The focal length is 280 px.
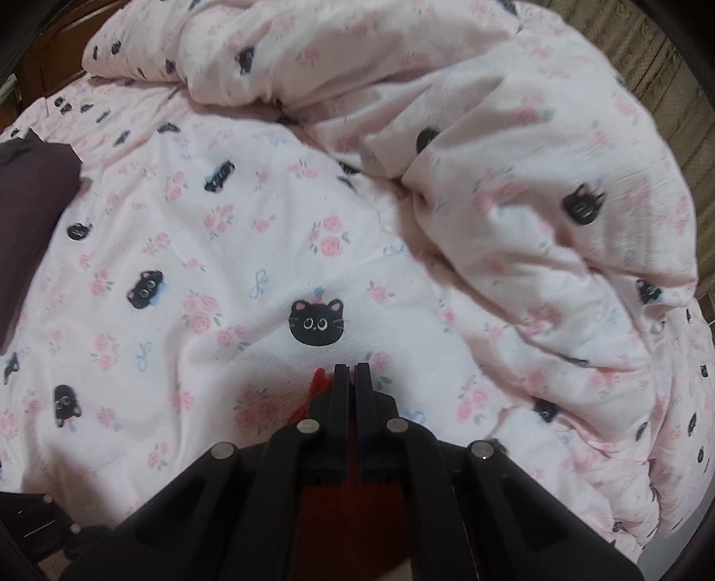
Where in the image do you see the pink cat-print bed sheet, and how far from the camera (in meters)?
(250, 267), 0.165 meters

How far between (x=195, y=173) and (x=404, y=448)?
0.26 m

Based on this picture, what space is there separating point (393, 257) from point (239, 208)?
116 mm

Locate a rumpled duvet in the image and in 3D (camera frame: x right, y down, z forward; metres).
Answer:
(536,188), at (0.090, -0.054, 0.102)

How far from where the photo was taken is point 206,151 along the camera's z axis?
0.691 ft

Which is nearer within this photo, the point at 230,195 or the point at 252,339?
the point at 252,339

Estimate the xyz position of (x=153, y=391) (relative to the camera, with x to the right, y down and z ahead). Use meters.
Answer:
(-0.119, 0.055, 0.129)

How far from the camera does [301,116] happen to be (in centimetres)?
23.8

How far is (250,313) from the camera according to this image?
0.15 meters

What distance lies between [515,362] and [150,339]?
23.6cm

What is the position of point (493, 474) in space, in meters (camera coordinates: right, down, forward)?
(0.036, 0.043, 0.052)

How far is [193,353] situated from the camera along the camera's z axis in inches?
5.80

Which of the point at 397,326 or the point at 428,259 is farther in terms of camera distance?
the point at 428,259

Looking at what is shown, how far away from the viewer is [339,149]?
0.727ft

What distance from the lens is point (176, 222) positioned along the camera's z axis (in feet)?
0.60

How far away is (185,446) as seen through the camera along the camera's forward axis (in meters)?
0.12

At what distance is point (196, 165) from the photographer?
204mm

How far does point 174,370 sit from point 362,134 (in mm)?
224

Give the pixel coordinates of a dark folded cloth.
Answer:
[31,201]
